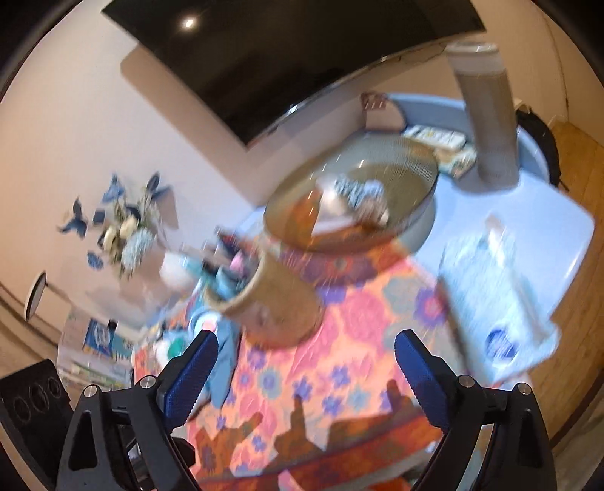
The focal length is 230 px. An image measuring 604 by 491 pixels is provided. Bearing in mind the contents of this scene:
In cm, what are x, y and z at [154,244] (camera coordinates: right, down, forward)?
(-36.0, -5.5, 47.6)

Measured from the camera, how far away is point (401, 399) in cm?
18.8

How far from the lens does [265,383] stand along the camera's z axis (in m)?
0.292

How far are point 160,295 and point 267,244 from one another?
46.8 cm

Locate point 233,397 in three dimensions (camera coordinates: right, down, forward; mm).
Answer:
(-110, 200, 309)

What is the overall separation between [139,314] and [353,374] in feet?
2.551

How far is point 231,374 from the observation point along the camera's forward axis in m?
0.325

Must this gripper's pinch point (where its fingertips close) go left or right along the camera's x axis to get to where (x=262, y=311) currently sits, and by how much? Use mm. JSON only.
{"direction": "left", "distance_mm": 44}

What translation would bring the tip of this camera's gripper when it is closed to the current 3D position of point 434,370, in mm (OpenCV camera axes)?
(48, 2, -57)

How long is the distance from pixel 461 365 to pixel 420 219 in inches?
8.07

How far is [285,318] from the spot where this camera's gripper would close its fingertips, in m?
0.129

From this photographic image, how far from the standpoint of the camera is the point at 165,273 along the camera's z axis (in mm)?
496

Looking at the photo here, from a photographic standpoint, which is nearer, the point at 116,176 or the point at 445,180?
the point at 445,180

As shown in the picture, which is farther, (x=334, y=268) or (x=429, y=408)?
(x=334, y=268)

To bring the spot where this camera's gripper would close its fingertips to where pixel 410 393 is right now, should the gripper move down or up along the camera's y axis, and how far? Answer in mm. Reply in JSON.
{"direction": "down", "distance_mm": 86}

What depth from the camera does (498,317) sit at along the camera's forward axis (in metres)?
0.126

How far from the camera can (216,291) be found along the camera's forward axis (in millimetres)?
257

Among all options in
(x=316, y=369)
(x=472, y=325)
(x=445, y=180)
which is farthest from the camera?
(x=445, y=180)

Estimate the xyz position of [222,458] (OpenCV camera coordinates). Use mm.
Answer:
(-125, 291, 250)

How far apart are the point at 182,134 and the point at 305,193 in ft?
1.073

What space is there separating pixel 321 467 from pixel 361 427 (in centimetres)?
6.9

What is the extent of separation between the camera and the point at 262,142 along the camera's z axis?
499 mm

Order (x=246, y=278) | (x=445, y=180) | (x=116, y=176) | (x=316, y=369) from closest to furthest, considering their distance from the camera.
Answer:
(x=246, y=278) → (x=316, y=369) → (x=445, y=180) → (x=116, y=176)

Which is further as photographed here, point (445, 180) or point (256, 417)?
point (445, 180)

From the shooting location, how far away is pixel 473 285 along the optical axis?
0.500 ft

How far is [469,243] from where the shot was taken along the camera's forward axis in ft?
0.581

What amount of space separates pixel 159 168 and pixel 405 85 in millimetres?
712
